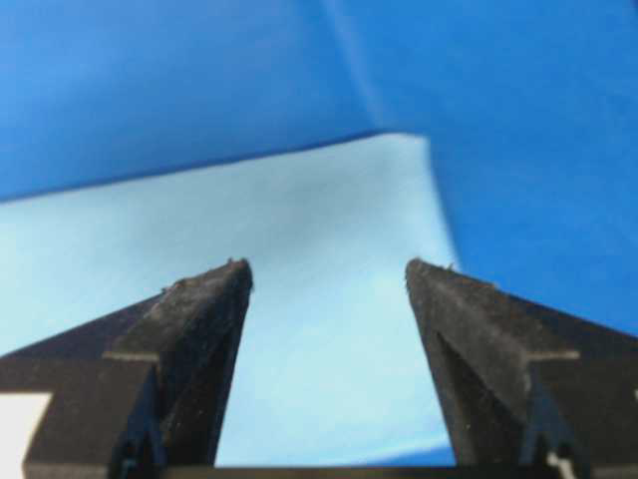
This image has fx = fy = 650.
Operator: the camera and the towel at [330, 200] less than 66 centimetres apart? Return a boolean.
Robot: true
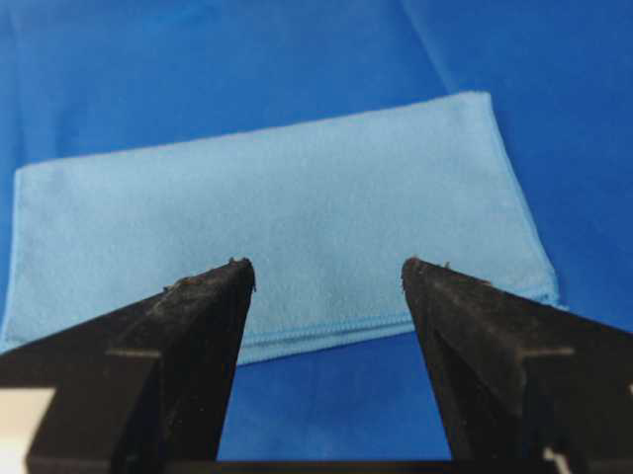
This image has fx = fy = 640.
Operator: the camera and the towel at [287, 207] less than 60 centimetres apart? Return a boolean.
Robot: true
